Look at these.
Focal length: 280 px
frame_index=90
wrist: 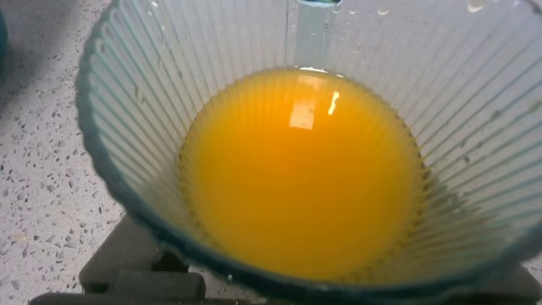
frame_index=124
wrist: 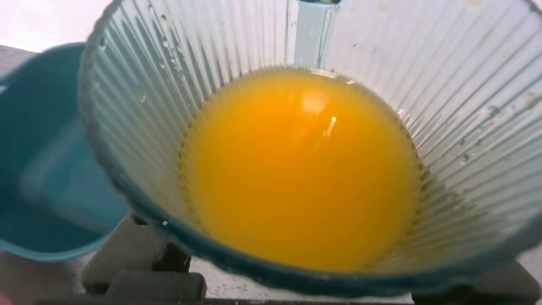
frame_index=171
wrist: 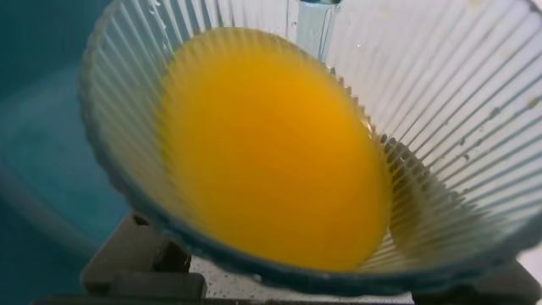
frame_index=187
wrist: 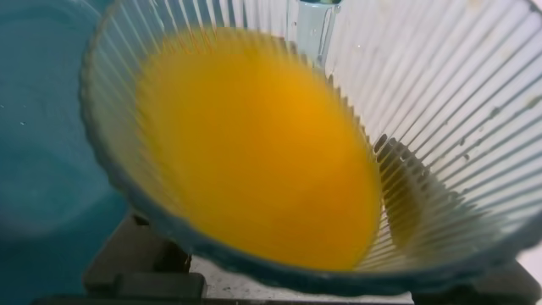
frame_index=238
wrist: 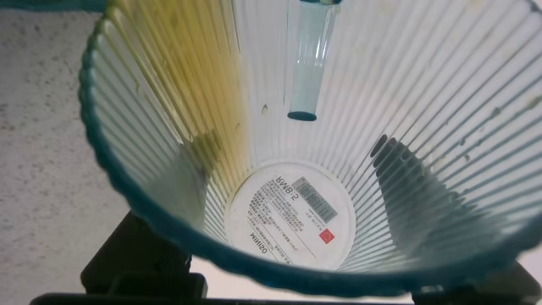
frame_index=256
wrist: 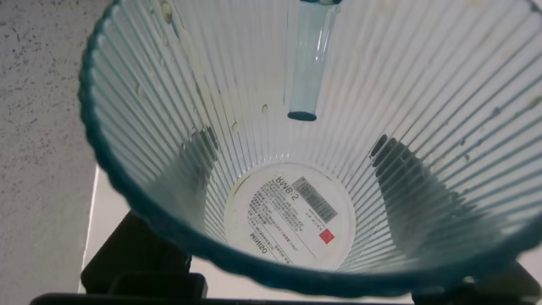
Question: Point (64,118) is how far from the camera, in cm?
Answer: 28.1 centimeters

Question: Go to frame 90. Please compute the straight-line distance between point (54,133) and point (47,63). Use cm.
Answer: 6.8 centimeters

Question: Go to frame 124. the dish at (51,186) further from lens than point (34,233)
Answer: yes

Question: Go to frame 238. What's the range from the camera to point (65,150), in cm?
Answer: 23.4 centimeters

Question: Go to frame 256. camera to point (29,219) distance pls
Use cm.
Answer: 33.1 centimeters

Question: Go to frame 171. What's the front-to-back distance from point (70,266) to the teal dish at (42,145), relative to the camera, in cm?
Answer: 4.0 centimeters

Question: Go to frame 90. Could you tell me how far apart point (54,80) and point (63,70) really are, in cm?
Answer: 1.0 centimeters

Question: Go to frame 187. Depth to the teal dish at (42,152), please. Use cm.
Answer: 17.5 centimeters

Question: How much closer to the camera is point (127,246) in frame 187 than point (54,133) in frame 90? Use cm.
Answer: 9.2 centimeters

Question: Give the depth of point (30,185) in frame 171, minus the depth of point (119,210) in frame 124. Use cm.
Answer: -8.9 centimeters

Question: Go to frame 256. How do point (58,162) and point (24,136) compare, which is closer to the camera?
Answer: point (24,136)

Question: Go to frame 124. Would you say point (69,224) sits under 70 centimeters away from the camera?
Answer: yes

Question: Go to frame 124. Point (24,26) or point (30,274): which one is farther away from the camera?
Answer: point (24,26)

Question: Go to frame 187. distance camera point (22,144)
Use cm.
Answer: 17.1 centimeters

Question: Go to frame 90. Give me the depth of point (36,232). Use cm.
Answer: 13.7 centimeters

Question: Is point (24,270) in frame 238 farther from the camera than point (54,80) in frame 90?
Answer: yes

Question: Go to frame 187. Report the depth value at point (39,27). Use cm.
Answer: 18.7 centimeters

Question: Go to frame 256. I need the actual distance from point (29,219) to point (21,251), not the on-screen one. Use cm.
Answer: 6.6 centimeters

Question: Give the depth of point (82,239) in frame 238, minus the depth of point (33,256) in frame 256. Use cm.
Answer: -7.5 centimeters

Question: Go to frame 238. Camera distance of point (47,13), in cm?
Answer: 16.7 centimeters

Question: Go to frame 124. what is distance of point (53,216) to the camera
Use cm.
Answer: 28.6 centimeters

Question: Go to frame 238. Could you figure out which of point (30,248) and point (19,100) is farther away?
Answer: point (30,248)

